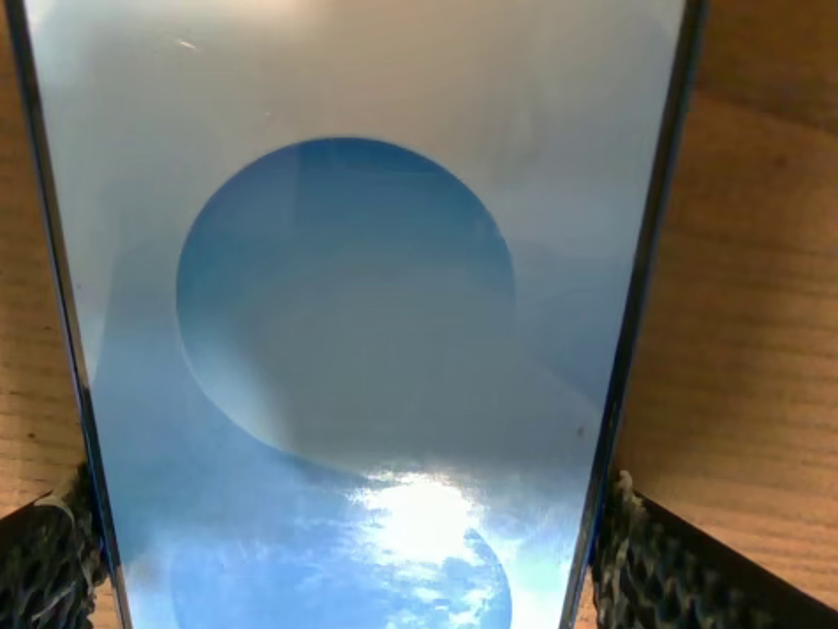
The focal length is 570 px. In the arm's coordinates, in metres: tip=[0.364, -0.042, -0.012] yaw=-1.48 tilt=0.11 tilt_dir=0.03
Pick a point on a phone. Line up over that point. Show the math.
Phone: at (352, 175)
Spot straight below the gripper: (349, 520)
Gap right in the picture ≈ 0.000 m
Gap up in the picture ≈ 0.057 m
Picture right, in the arm's axes = (cos(yaw), sin(yaw)) = (cos(-1.48), sin(-1.48)) = (0.091, -0.996)
Picture up, in the arm's axes = (-sin(yaw), cos(yaw)) = (0.996, 0.091)
Move = gap right × picture right + gap up × picture up = 0.000 × (0.091, -0.996) + 0.057 × (0.996, 0.091) = (0.057, 0.005) m
Target = tip + move = (0.364, -0.042) + (0.057, 0.005) = (0.421, -0.037) m
Length of the move = √(0.057² + 0.005²) = 0.057 m
Lined up to begin with (within 0.02 m)? 0.057 ≥ 0.02, so no
